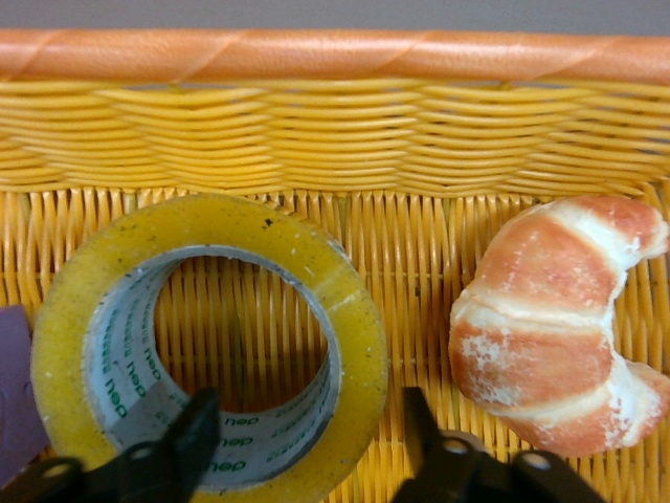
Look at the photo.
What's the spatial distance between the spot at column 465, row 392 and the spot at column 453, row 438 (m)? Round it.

0.04 m.

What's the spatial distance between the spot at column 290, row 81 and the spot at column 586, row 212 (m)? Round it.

0.11 m.

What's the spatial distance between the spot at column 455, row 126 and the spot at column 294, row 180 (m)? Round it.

0.06 m.

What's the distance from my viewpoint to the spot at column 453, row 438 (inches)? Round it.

4 in.

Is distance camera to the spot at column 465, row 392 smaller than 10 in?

Yes.

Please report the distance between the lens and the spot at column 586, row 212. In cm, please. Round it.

13 cm.

